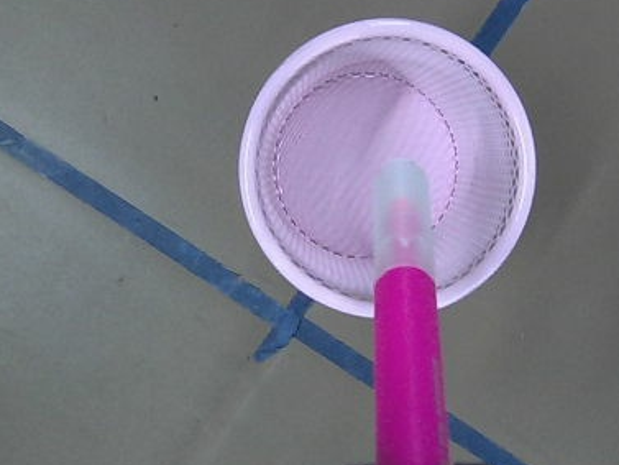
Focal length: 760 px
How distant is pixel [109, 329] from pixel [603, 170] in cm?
The distance of pixel [603, 170] from pixel [109, 329] is about 22.6 centimeters.
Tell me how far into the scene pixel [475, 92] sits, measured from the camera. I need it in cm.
In this image, the depth of pixel [475, 92] is roughly 24.8 centimeters.
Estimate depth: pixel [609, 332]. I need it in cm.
By my estimate, pixel [609, 332] is 33.7 centimeters from the camera.
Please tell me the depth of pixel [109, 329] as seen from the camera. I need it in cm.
Looking through the camera, pixel [109, 329] is about 33.3 centimeters away.
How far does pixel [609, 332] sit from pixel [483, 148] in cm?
The actual distance between pixel [483, 148] and pixel [609, 332] is close to 12.7 centimeters.
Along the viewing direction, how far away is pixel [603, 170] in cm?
Seen from the camera, pixel [603, 170] lies at a depth of 32.9 centimeters.
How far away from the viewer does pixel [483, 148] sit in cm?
Measured from the camera, pixel [483, 148] is 26.7 centimeters away.
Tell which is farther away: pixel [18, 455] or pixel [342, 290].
Of pixel [18, 455] and pixel [342, 290], the one sitting further away is pixel [18, 455].
